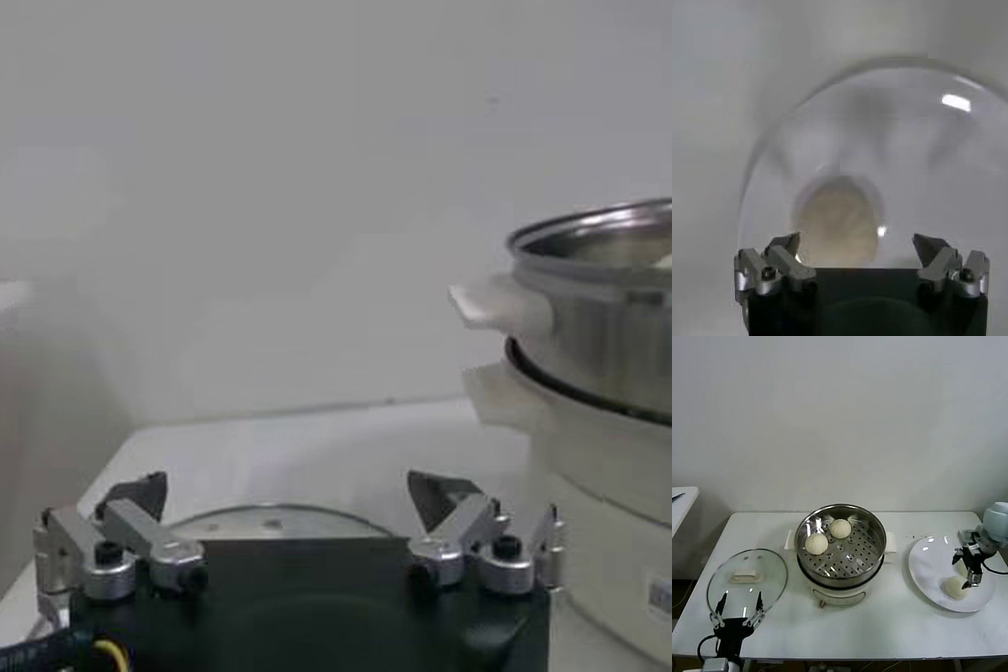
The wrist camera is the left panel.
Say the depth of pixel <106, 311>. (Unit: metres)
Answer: 0.700 metres from the camera.
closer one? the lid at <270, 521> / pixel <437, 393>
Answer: Closer: the lid at <270, 521>
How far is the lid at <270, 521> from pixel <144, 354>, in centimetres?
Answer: Close to 31.1 centimetres.
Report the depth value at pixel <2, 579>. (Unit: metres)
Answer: 0.806 metres, roughly.
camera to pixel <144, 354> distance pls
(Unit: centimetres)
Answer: 71.6 centimetres from the camera.
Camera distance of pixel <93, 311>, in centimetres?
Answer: It's 70.0 centimetres away.
